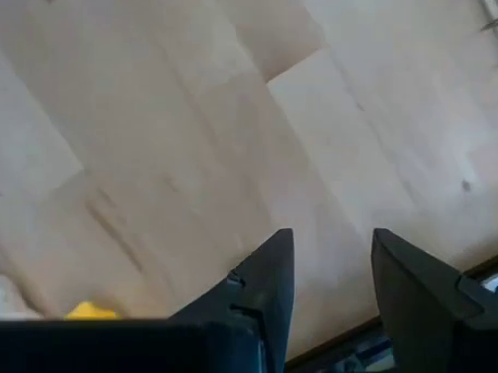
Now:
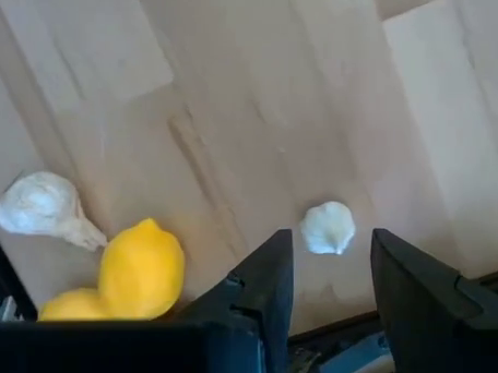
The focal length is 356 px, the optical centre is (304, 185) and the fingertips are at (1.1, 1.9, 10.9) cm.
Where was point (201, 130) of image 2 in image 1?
[119, 207]
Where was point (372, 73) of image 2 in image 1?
[268, 131]
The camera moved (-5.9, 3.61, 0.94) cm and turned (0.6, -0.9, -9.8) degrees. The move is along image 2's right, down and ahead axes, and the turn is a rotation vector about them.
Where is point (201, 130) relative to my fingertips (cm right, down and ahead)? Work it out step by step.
Same point in image 1: (119, 207)
Lens distortion: small
Corrected for the turn = (119, 207) rotated by (-0.6, 0.9, 9.8) degrees = (125, 179)
Disparity in x = 125 - 201 = -76 px
Pixels from centre = 125 - 304 = -179 px
Depth = (focal length * move right - pixels from centre * move ahead) / disparity = (356 * (-5.9) - (-179) * 0.94) / (-76) = (-2100.4 - (-168.26)) / (-76) = -1932.14 / (-76) = 25.4 cm
Right of the camera = (x - centre x) * depth / focal length = (201 - 304) * 25.4 / 356 = -7.3 cm
Down from the camera = (y - centre y) * depth / focal length = (130 - 185) * 25.4 / 356 = -3.9 cm
Offset = (right, down, depth) - fingertips = (-7.3, -3.9, 25.4) - (1.1, 1.9, 10.9) = (-8.4, -5.8, 14.5) cm
Would closing now pinch that exact spot? no
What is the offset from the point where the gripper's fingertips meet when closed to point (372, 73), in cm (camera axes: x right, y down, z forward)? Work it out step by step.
Same point in image 1: (268, 131)
Lens distortion: small
Corrected for the turn = (268, 131) rotated by (-0.6, 0.9, 9.8) degrees = (283, 130)
Disparity in x = 283 - 372 = -89 px
Pixels from centre = 283 - 304 = -21 px
Depth = (focal length * move right - pixels from centre * move ahead) / disparity = (356 * (-5.9) - (-21) * 0.94) / (-89) = (-2100.4 - (-19.74)) / (-89) = -2080.66 / (-89) = 23.4 cm
Right of the camera = (x - centre x) * depth / focal length = (372 - 304) * 23.4 / 356 = 4.5 cm
Down from the camera = (y - centre y) * depth / focal length = (73 - 185) * 23.4 / 356 = -7.4 cm
Offset = (right, down, depth) - fingertips = (4.5, -7.4, 23.4) - (1.1, 1.9, 10.9) = (3.4, -9.3, 12.5) cm
Would closing now pinch that exact spot? no
